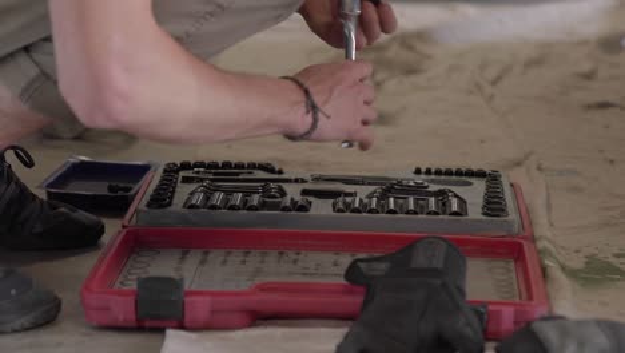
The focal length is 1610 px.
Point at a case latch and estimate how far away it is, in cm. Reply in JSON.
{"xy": [160, 298], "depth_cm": 155.6}
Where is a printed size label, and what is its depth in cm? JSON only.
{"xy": [286, 269], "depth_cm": 167.7}
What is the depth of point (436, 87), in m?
2.620
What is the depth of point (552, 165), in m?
2.181
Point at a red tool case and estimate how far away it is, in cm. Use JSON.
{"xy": [298, 294], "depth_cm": 156.5}
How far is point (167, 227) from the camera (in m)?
1.740
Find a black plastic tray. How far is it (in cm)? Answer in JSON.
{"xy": [98, 183], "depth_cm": 204.9}
